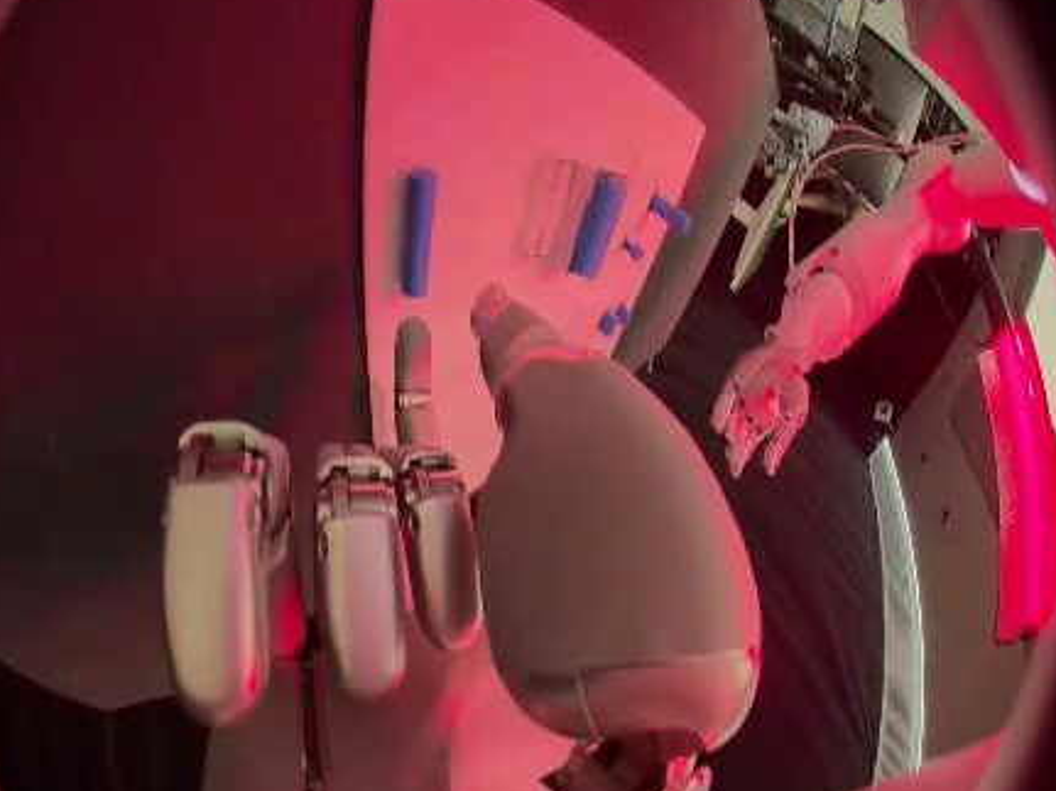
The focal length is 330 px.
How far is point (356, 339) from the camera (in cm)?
17.0
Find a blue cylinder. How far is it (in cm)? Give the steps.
Pixel: (606, 199)
Edges: (578, 273), (615, 177)
Size in the image = sqrt((615 - 578)^2 + (273 - 177)^2) = 103 px
Physical size: about 6.2 cm
Distance = focal length * physical size / size in the image = 330 * 6.2 / 103 = 19.9 cm
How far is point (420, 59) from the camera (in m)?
0.103
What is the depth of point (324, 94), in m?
0.092
